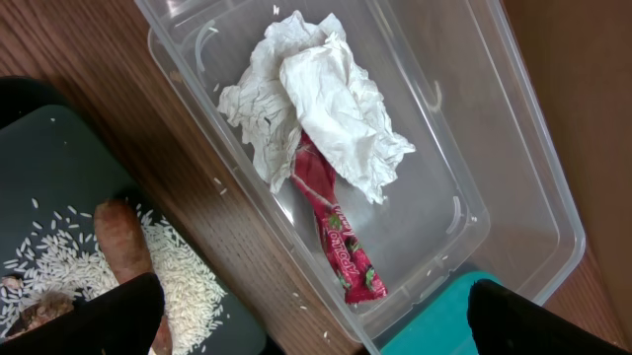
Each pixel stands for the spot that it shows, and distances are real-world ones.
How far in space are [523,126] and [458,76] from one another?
64mm

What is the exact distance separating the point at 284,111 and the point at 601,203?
39.4cm

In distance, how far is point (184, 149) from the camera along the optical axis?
238mm

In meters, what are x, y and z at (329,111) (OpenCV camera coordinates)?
(0.007, -0.048, 0.230)

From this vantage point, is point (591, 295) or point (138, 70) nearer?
point (138, 70)

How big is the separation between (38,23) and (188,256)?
0.183m

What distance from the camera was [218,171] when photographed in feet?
0.811

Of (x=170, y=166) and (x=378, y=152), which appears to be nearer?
(x=170, y=166)

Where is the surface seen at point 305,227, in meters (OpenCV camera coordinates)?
(-0.011, 0.041, 0.271)

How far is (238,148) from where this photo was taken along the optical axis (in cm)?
24.1

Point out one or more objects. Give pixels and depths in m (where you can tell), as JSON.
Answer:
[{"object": "red shiny wrapper", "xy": [340, 237], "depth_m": 0.220}, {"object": "clear tub", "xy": [513, 177]}, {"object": "crumpled white napkin", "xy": [316, 99], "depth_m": 0.226}]

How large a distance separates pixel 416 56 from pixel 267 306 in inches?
10.14

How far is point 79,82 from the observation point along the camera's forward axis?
0.214m

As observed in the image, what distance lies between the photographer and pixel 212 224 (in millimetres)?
250

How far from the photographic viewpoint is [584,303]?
423 mm

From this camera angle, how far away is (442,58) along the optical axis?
0.266 m

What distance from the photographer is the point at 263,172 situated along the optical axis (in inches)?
9.76
